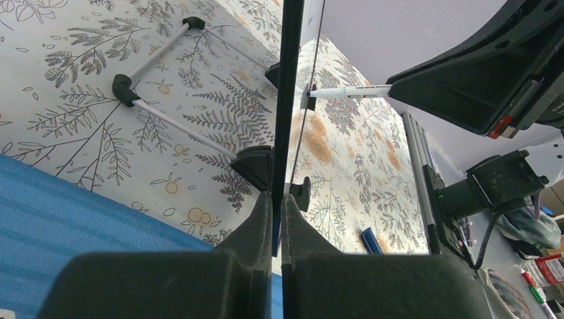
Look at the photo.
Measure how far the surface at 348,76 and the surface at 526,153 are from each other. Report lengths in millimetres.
333 millimetres

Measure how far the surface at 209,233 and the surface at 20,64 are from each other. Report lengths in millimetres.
155 millimetres

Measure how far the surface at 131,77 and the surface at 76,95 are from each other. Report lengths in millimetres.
43 millimetres

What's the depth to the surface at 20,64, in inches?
7 inches

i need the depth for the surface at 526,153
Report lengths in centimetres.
45 centimetres

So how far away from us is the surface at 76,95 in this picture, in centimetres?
18 centimetres

